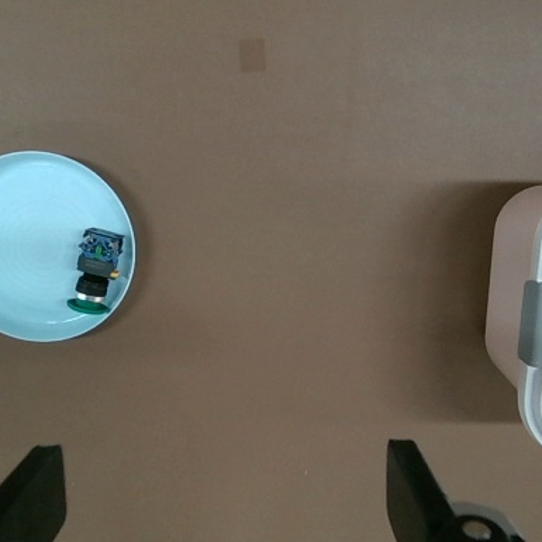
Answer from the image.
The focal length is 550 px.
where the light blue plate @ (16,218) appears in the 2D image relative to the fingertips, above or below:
above
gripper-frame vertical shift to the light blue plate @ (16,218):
6 centimeters up
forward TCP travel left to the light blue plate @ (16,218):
37 centimeters
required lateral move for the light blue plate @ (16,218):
left
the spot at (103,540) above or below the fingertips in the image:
below
